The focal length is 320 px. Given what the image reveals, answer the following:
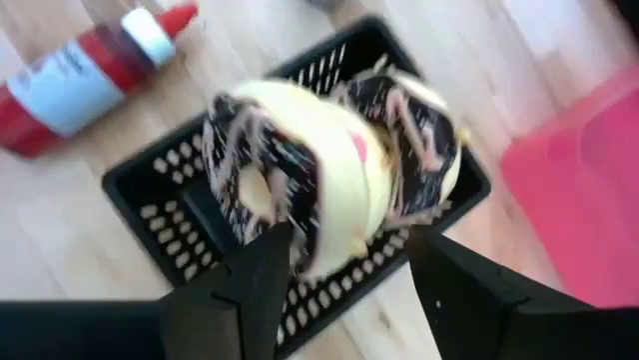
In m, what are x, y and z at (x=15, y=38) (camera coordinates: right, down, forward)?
(-0.175, -0.082, 0.186)

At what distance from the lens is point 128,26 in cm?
16.9

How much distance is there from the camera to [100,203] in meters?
0.186

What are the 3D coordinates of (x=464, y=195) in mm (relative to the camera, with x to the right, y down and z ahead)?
(77, 7, 172)

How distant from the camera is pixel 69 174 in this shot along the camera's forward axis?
0.184m

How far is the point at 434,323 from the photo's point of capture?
86 millimetres

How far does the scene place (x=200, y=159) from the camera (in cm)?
16.9

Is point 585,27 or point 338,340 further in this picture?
point 585,27

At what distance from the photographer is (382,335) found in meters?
0.209

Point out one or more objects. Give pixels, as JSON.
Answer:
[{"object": "black mesh basket", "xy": [159, 209]}]

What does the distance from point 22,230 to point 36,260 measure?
0.060 ft

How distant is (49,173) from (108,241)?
5.1 centimetres

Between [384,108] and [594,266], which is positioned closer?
[384,108]

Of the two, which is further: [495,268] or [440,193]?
[440,193]

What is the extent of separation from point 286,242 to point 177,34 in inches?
6.10

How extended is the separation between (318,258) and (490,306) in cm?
7.2

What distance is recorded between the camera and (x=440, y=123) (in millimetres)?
148

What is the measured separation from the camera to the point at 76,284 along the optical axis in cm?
18.0
